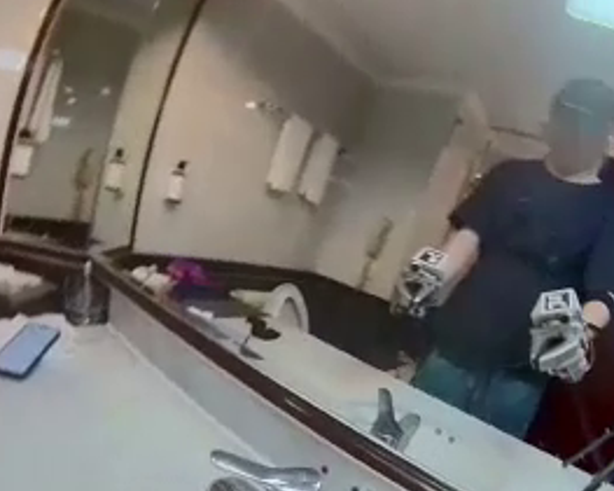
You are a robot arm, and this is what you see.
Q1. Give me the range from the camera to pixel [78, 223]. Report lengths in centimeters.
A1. Depth: 140.6cm.

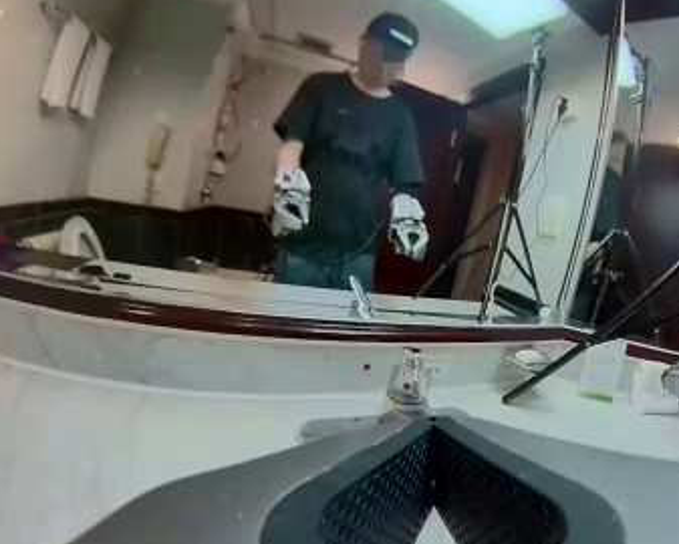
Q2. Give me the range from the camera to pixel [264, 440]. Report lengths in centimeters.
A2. Depth: 37.5cm.

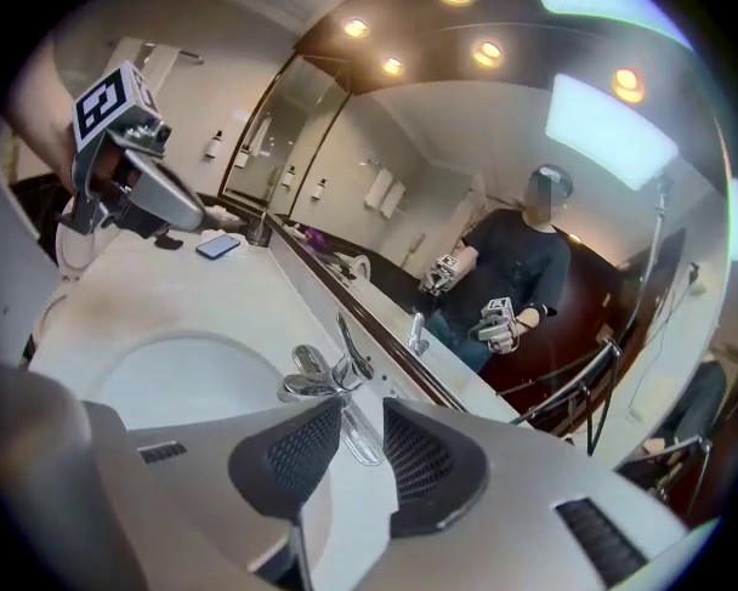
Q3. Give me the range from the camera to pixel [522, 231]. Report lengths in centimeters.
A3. Depth: 70.3cm.

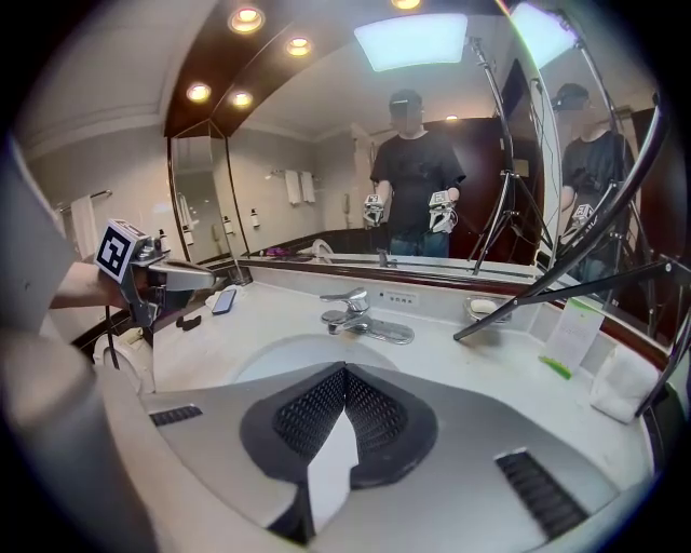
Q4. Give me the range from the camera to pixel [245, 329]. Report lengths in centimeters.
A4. Depth: 47.2cm.

